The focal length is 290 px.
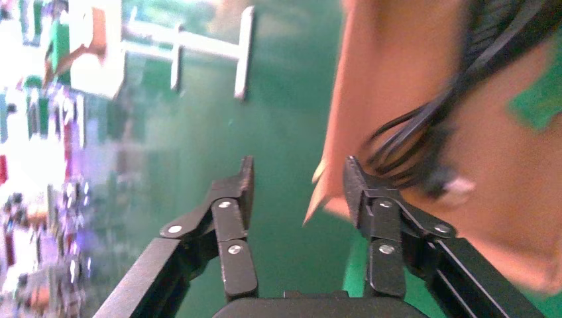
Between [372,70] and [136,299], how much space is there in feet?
0.990

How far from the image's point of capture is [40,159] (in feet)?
7.567

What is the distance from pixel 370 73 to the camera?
31.1cm

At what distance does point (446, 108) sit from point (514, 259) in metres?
0.133

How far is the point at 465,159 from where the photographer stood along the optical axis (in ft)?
0.822

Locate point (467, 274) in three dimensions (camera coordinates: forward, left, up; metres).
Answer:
(0.083, -0.054, -0.032)

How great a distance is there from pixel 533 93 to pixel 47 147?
2.933 meters

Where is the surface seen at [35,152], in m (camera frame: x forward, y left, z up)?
(2.294, 1.978, 0.084)

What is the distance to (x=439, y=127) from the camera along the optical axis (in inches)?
10.37

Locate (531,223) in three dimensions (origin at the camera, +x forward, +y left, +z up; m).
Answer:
(0.221, -0.194, -0.047)

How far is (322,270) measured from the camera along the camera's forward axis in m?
0.411

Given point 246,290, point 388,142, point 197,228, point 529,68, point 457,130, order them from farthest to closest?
1. point 388,142
2. point 457,130
3. point 529,68
4. point 197,228
5. point 246,290

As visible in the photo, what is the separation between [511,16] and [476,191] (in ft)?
0.458

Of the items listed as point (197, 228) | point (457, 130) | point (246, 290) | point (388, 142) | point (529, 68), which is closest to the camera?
point (246, 290)

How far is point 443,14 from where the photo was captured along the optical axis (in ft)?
0.830

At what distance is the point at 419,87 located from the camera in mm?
273

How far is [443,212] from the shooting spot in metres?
0.266

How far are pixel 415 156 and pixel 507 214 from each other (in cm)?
8.8

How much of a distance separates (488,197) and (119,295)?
27.2 cm

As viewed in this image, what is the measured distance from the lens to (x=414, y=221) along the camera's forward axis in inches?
4.25

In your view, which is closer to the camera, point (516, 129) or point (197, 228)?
point (197, 228)

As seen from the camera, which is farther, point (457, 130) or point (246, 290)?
point (457, 130)
